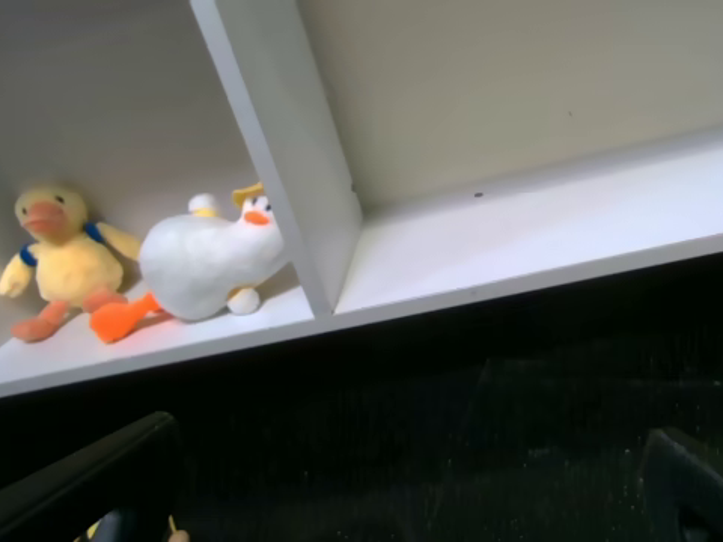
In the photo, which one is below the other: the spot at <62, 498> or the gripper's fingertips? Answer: In the photo, the spot at <62, 498> is below the gripper's fingertips.
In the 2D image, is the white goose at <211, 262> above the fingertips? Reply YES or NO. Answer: YES.
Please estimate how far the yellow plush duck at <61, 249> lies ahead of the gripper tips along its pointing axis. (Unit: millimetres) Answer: I'd say 296 millimetres.
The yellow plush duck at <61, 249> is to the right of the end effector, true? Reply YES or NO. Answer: NO
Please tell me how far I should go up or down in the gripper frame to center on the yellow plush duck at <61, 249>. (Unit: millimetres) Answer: You'd move 103 millimetres down.
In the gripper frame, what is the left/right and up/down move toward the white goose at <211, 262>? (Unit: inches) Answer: The gripper should go 5.7 inches left and 3.0 inches down.
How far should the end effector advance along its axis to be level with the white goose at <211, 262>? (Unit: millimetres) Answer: Roughly 224 millimetres ahead of the tips.
